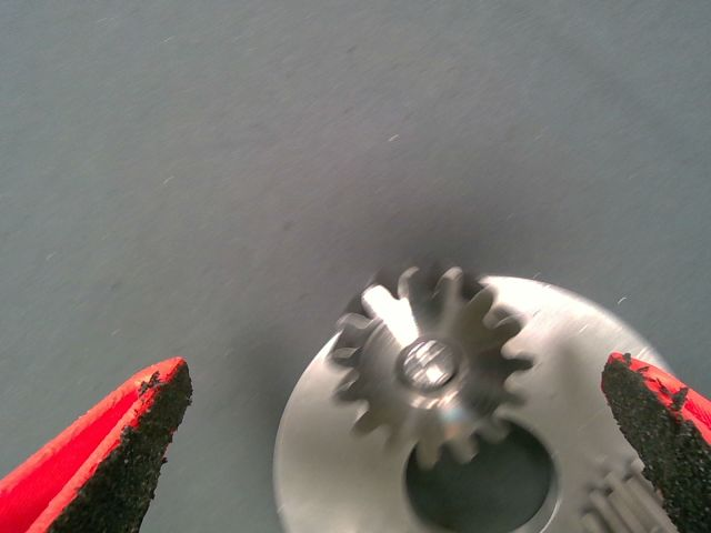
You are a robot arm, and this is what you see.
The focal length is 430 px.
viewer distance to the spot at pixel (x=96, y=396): 152 mm.
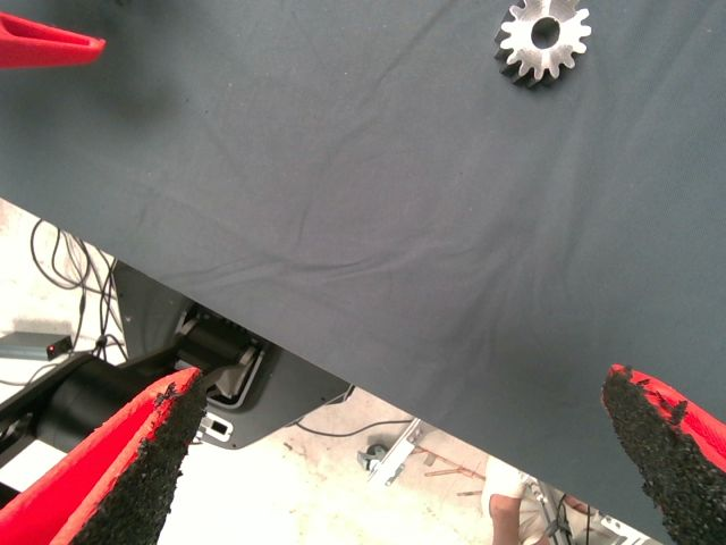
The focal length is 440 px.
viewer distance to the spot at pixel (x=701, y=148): 281 mm.
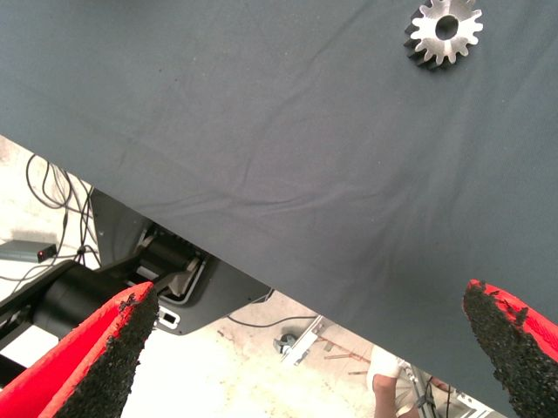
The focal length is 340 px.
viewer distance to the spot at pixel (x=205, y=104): 313 mm.
